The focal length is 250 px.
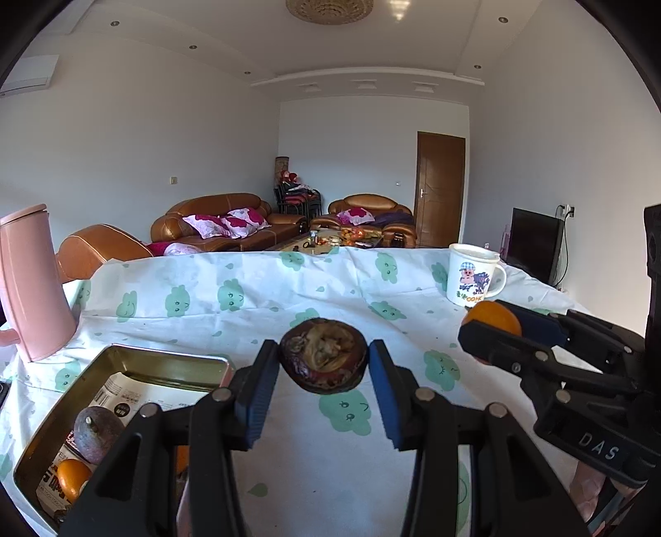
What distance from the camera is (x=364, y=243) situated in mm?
2106

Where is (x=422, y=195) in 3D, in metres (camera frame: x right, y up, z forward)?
(1.713, 1.504, 3.942)

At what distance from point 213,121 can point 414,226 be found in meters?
3.25

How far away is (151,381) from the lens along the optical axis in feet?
0.67

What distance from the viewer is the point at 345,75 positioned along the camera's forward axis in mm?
2885

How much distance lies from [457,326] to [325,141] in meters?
4.56

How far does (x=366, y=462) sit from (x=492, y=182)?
3.65 m

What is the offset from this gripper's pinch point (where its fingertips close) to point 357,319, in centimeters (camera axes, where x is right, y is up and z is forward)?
(4.6, -1.6, 21.1)

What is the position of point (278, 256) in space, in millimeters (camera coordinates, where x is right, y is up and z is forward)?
(-77, 45, 430)

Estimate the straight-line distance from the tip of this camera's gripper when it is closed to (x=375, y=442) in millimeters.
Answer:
109

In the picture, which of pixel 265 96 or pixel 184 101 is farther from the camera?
pixel 265 96

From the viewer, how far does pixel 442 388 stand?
21.8 cm

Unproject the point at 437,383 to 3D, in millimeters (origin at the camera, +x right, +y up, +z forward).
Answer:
(117, -103, 225)

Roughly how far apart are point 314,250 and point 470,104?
3.94m

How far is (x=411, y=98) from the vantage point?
3.37 meters

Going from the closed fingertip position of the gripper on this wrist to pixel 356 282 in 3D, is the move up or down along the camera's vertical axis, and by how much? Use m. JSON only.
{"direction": "up", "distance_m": 0.035}

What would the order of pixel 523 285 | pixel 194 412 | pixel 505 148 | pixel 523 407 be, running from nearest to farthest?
pixel 194 412, pixel 523 407, pixel 523 285, pixel 505 148

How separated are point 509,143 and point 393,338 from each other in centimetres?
311.7

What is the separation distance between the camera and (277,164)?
14.444ft

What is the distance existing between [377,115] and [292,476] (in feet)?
15.66

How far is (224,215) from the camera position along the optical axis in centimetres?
284.0

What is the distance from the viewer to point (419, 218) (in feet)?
13.38

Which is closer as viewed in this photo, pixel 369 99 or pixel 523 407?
pixel 523 407

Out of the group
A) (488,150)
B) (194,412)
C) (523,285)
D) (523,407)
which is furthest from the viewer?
(488,150)

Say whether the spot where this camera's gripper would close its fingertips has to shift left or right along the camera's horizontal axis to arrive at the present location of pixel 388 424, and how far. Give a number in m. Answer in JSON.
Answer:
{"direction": "right", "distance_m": 0.022}

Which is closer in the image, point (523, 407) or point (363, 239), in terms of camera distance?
point (523, 407)

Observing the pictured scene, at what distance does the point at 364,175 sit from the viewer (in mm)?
4086
